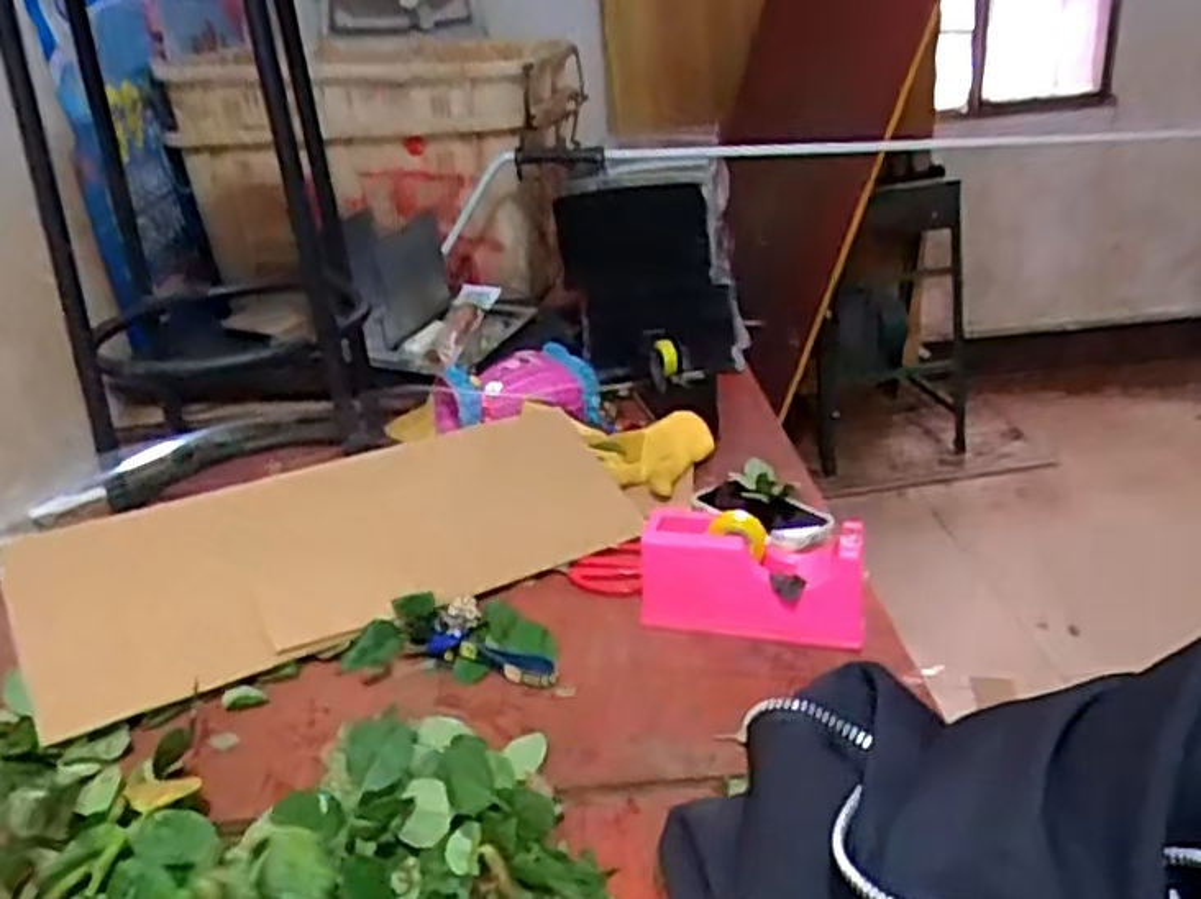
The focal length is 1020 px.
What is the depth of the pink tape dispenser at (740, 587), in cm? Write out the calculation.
Edges: (641, 568), (864, 585)
Physical size ≈ 20.4 cm
Size in the image = sqrt((864 - 641)^2 + (585 - 568)^2) = 224 px
Distance = focal length * physical size / size in the image = 1020 * 20.4 / 224 = 92.9 cm
